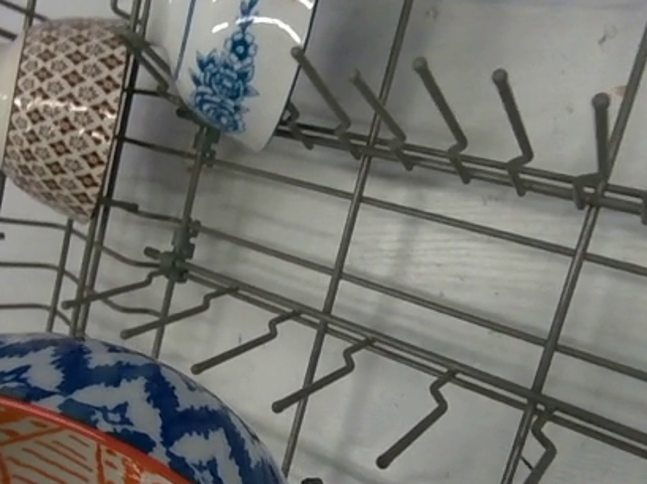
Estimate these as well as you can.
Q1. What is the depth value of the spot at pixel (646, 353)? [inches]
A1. 8.9 inches

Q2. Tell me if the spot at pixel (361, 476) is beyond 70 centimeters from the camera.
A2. no

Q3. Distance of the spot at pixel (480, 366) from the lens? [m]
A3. 0.259 meters

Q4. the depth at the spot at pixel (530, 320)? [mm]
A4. 251 millimeters

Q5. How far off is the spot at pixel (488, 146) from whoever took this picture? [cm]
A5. 26.5 centimeters

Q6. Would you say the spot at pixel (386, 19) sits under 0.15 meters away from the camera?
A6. no

